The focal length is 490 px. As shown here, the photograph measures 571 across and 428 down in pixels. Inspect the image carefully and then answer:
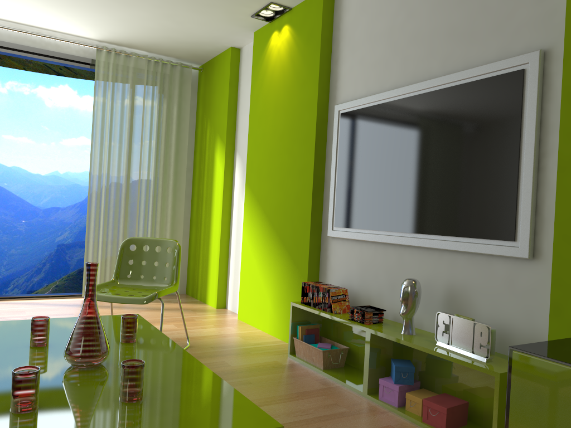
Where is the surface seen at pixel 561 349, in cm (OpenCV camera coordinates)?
(91, 45, 163)

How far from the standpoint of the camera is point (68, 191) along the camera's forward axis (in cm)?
1066

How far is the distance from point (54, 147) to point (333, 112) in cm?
877

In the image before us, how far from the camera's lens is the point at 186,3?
399 centimetres

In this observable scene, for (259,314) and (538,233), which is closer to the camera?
(538,233)

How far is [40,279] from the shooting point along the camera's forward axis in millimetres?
10489

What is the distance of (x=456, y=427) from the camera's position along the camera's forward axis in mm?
2316

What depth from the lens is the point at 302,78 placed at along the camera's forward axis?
3.78m

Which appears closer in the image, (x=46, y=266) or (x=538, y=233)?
(x=538, y=233)

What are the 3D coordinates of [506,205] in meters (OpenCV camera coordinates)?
(1.03, -0.04, 2.31)

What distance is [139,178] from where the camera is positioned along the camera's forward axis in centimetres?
526

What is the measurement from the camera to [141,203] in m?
5.32

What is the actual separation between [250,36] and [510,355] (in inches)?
152

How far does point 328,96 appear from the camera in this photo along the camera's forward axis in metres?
3.63

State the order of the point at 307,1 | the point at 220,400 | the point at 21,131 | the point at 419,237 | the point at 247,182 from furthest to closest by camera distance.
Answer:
1. the point at 21,131
2. the point at 247,182
3. the point at 307,1
4. the point at 419,237
5. the point at 220,400

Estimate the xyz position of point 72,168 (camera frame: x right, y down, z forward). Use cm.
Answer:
(-460, -98, 1068)

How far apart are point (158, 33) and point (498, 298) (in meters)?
3.87

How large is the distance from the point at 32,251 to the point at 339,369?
364 inches

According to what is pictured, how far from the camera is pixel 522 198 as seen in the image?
2245 mm

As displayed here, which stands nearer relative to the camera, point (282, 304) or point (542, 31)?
point (542, 31)

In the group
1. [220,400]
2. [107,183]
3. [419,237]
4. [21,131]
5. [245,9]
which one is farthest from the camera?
[21,131]

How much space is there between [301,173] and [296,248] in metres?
0.57

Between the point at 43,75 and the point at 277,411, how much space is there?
403 inches
